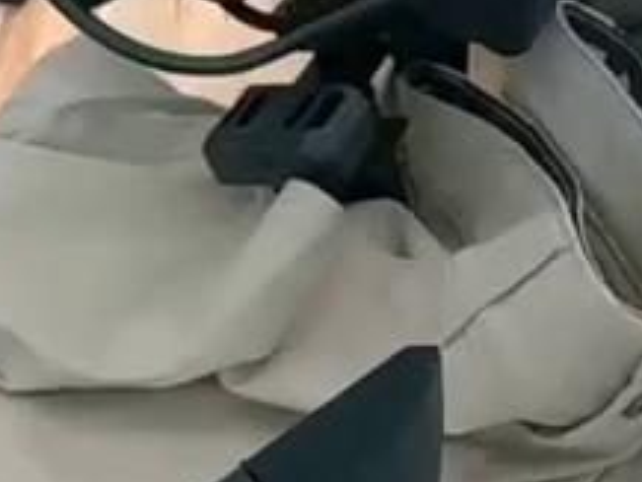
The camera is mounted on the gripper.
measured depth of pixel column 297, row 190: 11.8 inches.
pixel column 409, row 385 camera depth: 3.7 inches.
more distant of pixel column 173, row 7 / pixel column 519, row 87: Pixel column 173, row 7.
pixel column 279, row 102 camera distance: 12.6 inches.
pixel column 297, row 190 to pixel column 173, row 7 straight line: 10.1 inches.
